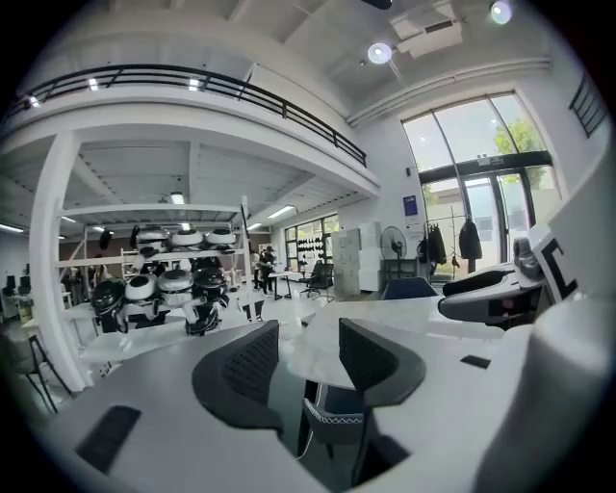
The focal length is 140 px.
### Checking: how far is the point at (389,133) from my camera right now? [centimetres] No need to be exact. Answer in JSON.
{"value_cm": 297}

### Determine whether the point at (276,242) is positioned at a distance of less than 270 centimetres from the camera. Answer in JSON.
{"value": false}

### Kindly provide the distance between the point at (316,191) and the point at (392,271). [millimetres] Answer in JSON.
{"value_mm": 2814}

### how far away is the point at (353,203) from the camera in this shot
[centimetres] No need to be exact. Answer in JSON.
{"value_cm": 402}

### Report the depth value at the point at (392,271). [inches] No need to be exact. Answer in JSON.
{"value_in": 130}

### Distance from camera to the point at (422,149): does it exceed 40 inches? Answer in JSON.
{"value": true}

